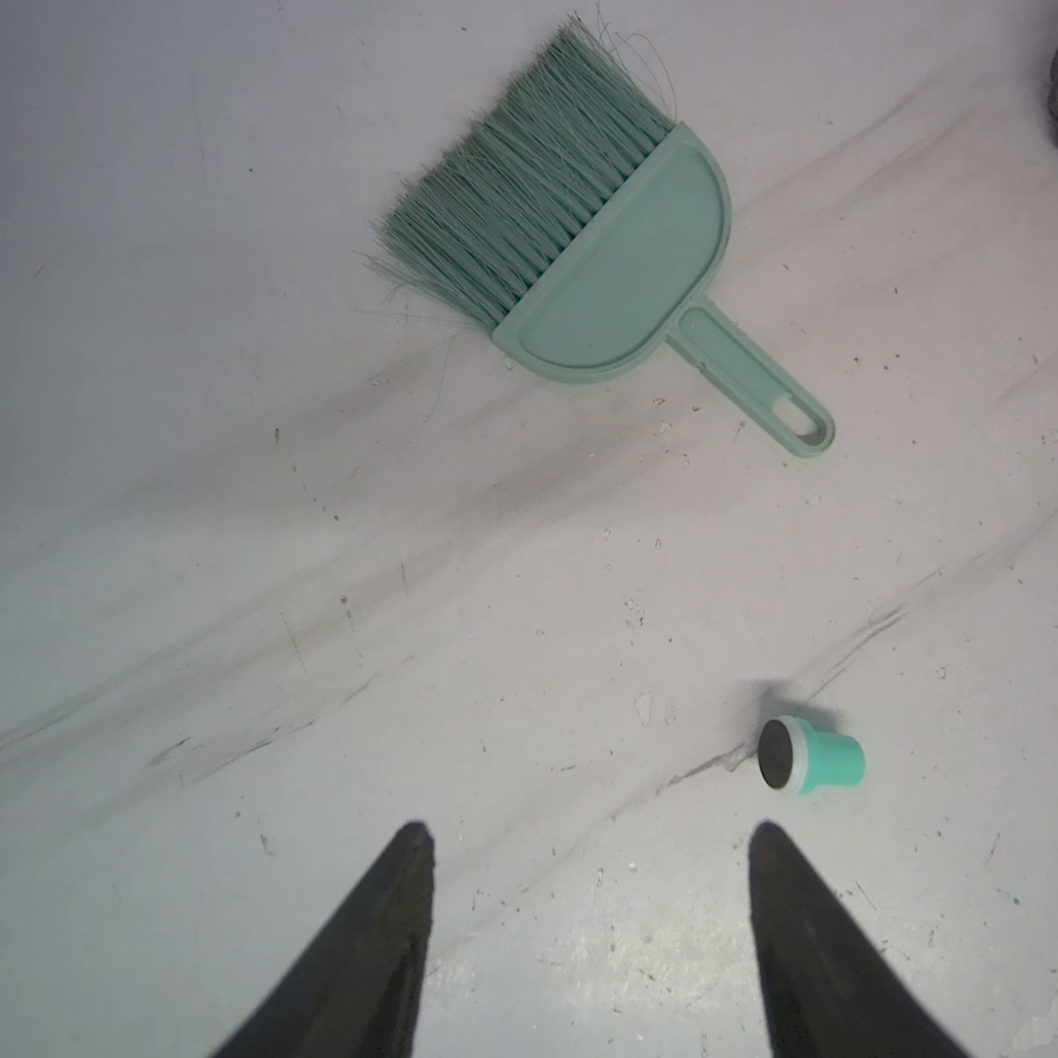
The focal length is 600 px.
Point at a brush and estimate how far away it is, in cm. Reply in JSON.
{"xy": [562, 229], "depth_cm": 24.6}
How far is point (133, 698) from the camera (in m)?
0.225
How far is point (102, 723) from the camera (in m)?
0.223
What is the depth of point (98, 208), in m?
0.244
